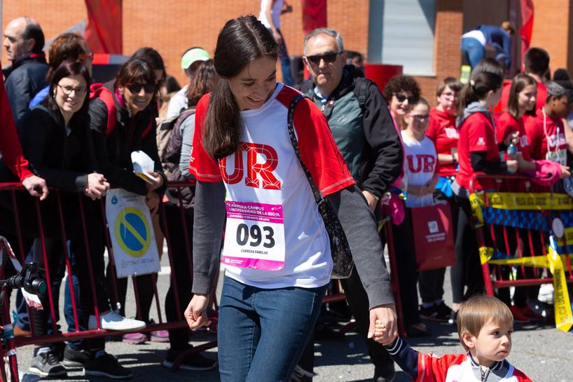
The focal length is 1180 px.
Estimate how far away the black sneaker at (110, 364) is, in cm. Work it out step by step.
Edges: (84, 365), (130, 373)
True size across the view ≈ 30.1 cm
Apparent size = √((130 − 84)² + (373 − 365)²) = 47 px
Distance = focal length × true size / apparent size = 1180 × 30.1 / 47 = 755.7 cm
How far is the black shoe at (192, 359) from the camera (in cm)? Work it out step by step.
Edges: (162, 361), (216, 361)
True size across the view ≈ 35.3 cm
Apparent size = 216 − 162 = 54 px
Distance = focal length × true size / apparent size = 1180 × 35.3 / 54 = 771.4 cm
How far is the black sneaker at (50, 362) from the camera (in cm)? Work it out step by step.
Edges: (29, 370), (66, 370)
True size across the view ≈ 24.0 cm
Apparent size = 66 − 29 = 37 px
Distance = focal length × true size / apparent size = 1180 × 24.0 / 37 = 765.4 cm
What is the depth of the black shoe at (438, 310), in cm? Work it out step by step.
Edges: (420, 311), (453, 311)
True size across the view ≈ 27.6 cm
Apparent size = 453 − 420 = 33 px
Distance = focal length × true size / apparent size = 1180 × 27.6 / 33 = 986.9 cm
